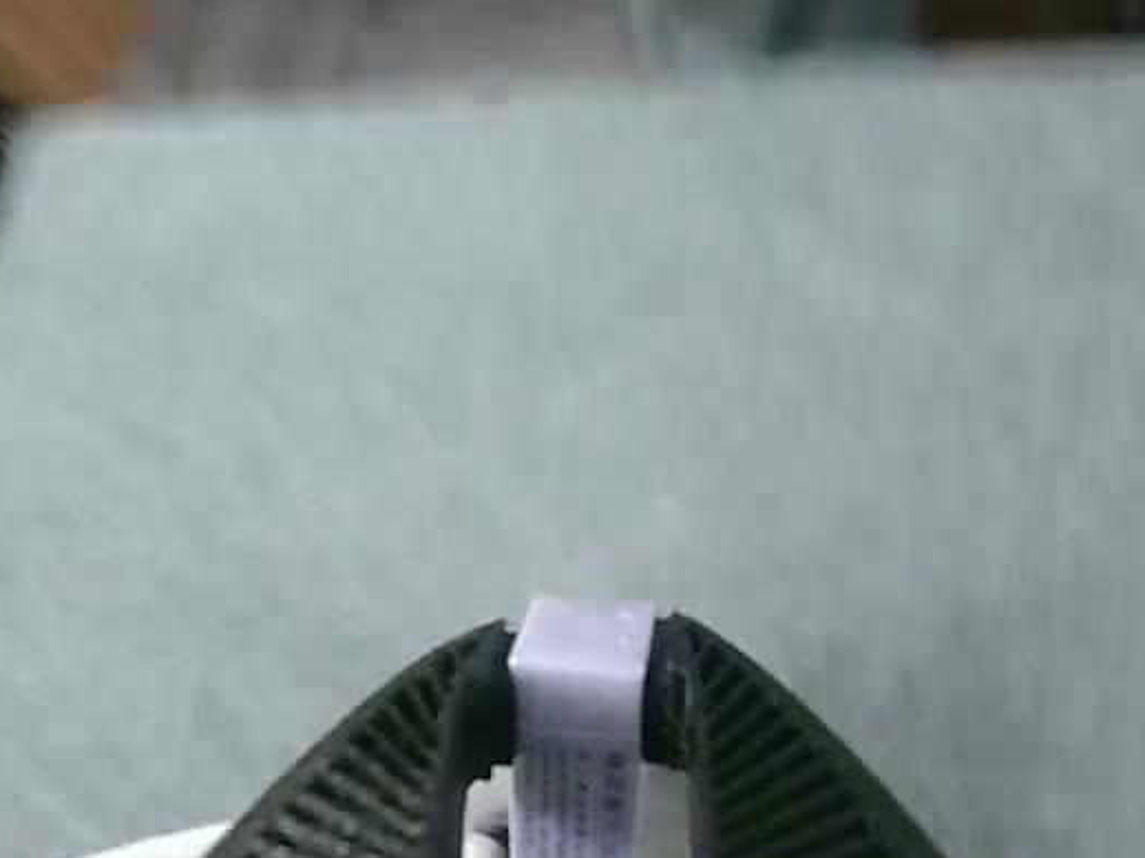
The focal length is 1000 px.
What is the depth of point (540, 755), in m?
0.14
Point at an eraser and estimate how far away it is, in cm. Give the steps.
Pixel: (580, 839)
Endpoints: (512, 808), (635, 816)
Span in pixels = √((635 - 512)² + (816 - 808)²) = 123 px
Physical span ≈ 1.7 cm
Distance from the camera = focal length × physical span / span in pixels = 1000 × 1.7 / 123 = 13.8 cm
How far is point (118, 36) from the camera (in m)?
1.66
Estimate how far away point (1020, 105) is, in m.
0.41
